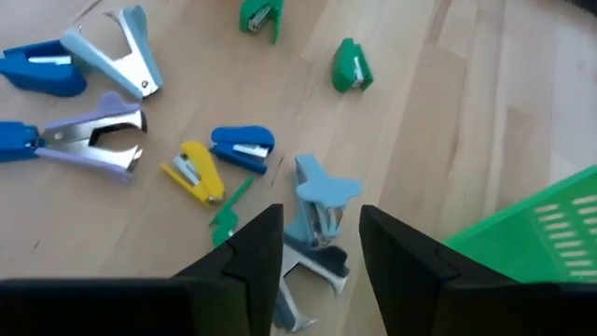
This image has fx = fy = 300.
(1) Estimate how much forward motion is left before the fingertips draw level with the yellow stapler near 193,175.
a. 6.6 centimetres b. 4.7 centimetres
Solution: a
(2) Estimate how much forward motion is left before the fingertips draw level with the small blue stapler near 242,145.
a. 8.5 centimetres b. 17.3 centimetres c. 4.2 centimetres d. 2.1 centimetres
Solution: a
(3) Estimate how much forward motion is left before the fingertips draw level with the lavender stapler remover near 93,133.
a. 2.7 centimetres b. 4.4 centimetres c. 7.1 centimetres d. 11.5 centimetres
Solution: c
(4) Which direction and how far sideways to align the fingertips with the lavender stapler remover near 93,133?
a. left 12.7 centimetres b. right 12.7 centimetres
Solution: a
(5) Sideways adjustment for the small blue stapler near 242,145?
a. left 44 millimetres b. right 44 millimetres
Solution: a
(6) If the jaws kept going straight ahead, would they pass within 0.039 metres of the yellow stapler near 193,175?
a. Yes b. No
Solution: b
